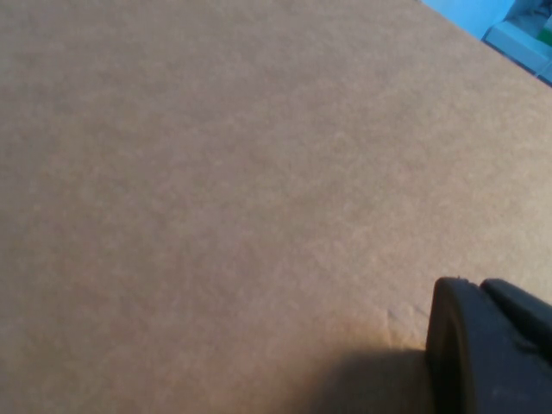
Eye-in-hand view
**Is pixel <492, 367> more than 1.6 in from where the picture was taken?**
yes

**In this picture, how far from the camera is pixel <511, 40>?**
36.6 in

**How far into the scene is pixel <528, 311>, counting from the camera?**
3.8 in

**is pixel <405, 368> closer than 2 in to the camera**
no

